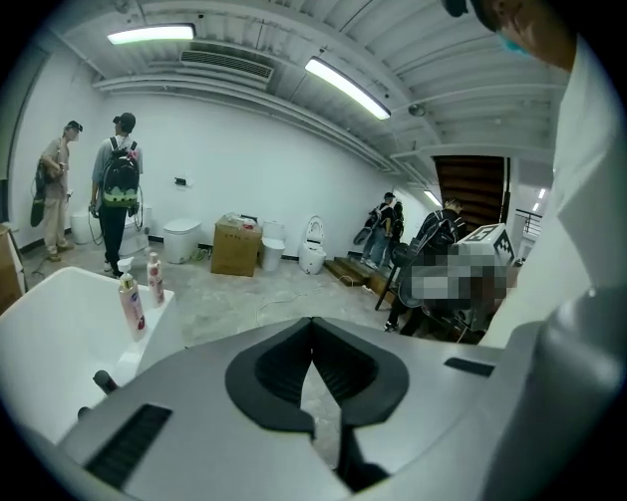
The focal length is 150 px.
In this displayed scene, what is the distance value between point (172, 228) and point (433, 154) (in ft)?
13.415

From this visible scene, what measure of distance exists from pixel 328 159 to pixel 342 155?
357mm

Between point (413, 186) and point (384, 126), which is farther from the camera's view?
point (413, 186)

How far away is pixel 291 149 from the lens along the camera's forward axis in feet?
7.580

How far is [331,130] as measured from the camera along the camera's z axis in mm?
2132

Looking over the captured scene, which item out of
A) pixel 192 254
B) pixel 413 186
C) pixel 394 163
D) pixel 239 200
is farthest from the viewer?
pixel 413 186

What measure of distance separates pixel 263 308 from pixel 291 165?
230.3 centimetres

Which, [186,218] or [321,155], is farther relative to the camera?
[321,155]

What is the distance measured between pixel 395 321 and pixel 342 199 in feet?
8.032

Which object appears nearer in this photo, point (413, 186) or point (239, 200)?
point (239, 200)

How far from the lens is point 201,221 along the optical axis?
2.084 metres

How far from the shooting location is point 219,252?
1.647 metres

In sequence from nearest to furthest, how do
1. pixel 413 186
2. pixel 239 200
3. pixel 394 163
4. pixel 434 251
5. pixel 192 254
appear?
pixel 434 251 → pixel 192 254 → pixel 239 200 → pixel 394 163 → pixel 413 186

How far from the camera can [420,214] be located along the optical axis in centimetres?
439.4

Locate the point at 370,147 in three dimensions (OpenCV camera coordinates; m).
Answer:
(1.074, -1.925, 2.396)

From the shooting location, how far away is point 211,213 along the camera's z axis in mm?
2121

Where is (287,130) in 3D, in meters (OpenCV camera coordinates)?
(-0.442, -2.075, 2.165)

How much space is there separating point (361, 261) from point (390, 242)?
0.834 metres

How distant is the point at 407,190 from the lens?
12.550 ft

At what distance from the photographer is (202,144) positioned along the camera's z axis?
170.4cm

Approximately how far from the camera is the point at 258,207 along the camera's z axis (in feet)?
7.924

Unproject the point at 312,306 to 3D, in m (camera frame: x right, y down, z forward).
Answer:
(-0.011, 0.661, 1.716)

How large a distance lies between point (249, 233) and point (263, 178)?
1.149m
